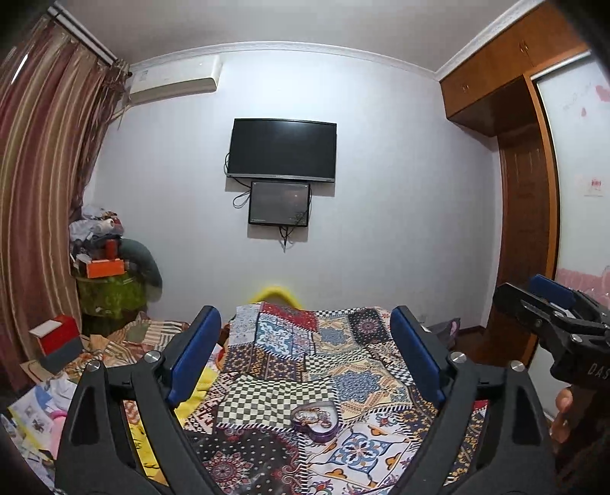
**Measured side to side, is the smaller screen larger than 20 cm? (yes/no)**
yes

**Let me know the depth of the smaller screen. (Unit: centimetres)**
150.9

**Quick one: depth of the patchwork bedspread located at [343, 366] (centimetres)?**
60.0

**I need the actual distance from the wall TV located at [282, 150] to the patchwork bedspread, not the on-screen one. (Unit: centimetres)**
134.0

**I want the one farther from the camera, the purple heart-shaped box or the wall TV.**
wall TV

